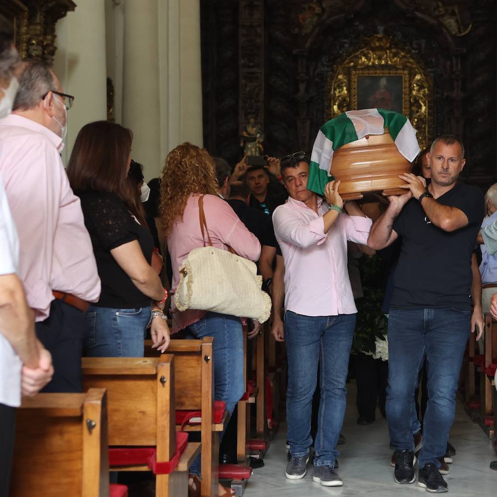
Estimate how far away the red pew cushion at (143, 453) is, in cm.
313.3
